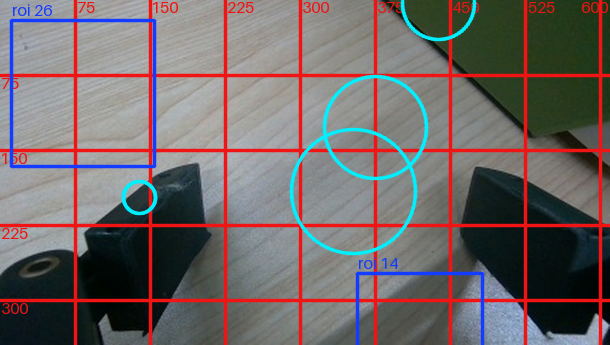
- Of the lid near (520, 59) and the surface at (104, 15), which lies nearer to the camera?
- The lid near (520, 59)
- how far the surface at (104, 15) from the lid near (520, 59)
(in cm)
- 21.1 centimetres
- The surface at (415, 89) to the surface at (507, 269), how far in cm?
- 9.6 centimetres
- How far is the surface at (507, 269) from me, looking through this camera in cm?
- 8.8 centimetres
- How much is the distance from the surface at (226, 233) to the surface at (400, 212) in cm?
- 7.2 centimetres
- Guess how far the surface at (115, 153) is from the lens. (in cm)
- 13.5 centimetres
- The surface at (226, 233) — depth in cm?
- 12.5 centimetres
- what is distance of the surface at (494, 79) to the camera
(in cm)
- 14.9 centimetres
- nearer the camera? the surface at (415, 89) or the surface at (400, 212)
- The surface at (400, 212)
